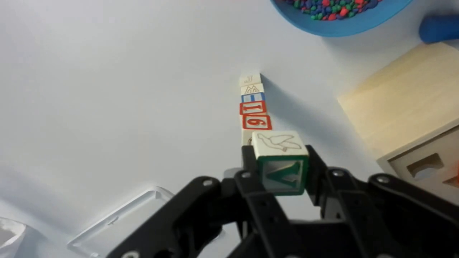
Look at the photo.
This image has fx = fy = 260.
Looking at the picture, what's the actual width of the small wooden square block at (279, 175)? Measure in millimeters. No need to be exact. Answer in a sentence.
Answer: A gripper closing on the small wooden square block at (279, 175) needs an opening of about 28 mm.
